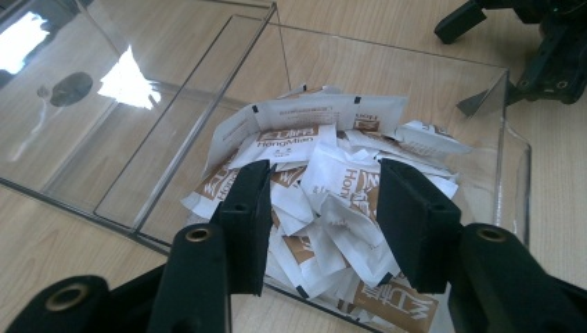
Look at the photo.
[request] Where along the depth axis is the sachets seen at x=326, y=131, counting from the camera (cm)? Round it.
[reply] 20 centimetres
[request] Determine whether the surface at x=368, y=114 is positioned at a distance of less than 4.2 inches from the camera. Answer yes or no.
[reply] no
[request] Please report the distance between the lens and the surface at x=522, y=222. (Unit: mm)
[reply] 122 millimetres
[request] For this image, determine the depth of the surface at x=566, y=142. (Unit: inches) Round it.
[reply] 9 inches
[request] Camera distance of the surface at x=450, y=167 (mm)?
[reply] 183 millimetres
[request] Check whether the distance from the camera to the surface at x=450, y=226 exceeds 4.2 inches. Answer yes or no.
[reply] no
